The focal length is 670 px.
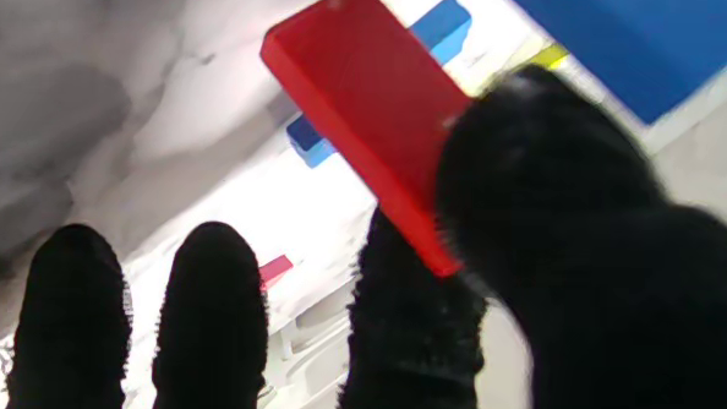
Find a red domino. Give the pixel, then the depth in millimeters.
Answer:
(371, 107), 107 millimeters

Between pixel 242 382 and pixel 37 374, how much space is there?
0.037 meters

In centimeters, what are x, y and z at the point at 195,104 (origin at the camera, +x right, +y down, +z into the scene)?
(-2.7, -1.6, 10.4)

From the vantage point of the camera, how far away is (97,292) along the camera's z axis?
10.1cm

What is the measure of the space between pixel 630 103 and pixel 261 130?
8.0cm

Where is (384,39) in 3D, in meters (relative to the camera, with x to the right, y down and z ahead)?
(0.003, -0.026, 0.111)

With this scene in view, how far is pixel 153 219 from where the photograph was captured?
13.4 centimetres

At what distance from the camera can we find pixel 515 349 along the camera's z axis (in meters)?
0.744

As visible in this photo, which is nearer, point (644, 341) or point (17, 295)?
point (644, 341)

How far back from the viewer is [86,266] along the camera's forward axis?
0.100m

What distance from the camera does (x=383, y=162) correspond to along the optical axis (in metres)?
0.105

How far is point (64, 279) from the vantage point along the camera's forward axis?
0.098 m

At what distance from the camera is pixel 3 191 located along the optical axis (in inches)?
3.23

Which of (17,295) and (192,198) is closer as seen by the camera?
(17,295)

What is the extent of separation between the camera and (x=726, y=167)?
980 millimetres

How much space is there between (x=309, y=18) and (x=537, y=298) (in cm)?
5.8

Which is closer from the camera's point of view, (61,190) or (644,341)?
(644,341)

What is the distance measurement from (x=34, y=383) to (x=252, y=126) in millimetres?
64
